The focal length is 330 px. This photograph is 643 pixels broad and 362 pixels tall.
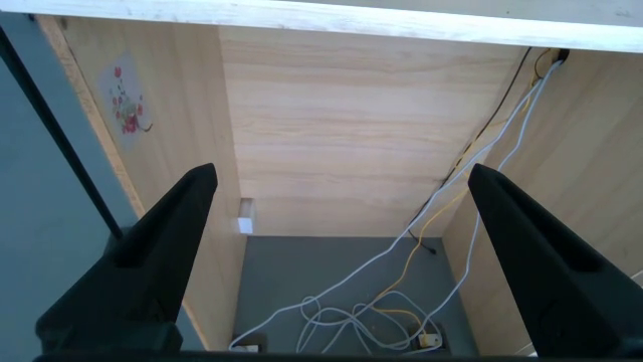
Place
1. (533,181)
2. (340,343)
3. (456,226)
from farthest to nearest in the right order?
(456,226) → (340,343) → (533,181)

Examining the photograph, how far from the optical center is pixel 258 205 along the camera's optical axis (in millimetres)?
1097

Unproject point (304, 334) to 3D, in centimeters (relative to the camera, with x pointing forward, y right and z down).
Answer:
(104.4, -4.8, 43.4)

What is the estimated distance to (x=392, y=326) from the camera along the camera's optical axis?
1.08m

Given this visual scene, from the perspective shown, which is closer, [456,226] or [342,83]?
[342,83]

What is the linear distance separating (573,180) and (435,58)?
39.9cm

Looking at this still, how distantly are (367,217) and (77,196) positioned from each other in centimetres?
111.7

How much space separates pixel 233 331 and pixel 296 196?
45.6 cm

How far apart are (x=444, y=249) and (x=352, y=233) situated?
1.144 feet

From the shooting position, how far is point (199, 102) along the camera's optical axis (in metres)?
0.59

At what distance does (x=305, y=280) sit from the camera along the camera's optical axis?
44.78 inches

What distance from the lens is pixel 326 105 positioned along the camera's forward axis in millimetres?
824

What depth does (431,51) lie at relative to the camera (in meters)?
0.74

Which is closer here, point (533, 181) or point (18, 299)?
point (533, 181)

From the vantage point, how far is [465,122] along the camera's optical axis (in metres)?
0.89

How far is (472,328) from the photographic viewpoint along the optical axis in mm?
1092

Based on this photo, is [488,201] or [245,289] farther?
[245,289]

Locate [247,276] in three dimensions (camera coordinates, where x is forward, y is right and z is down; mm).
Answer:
(1132, -246, 275)

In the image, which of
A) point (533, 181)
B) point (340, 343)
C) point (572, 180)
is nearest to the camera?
point (572, 180)

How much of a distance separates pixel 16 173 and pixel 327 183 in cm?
122.2

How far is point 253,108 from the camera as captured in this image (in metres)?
0.81

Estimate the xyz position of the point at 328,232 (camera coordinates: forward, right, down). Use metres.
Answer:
(1.238, 0.028, 0.142)

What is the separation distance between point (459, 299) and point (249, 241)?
75.9cm
